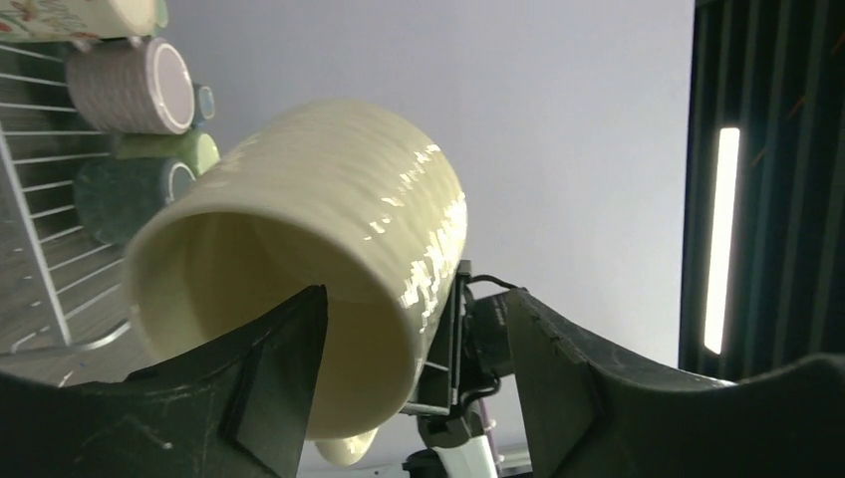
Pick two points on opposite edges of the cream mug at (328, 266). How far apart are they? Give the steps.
Physical size ~ 7.9 cm
Edges: (194, 187), (434, 330)
Size in pixels = sqrt((434 - 194)**2 + (330 - 187)**2) = 279 px
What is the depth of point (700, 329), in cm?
209.2
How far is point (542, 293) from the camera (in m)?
0.80
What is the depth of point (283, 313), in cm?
11.4
